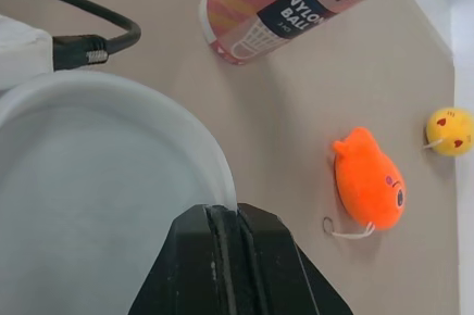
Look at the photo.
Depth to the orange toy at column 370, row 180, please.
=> 393 mm
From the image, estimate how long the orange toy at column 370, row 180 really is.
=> 92 mm
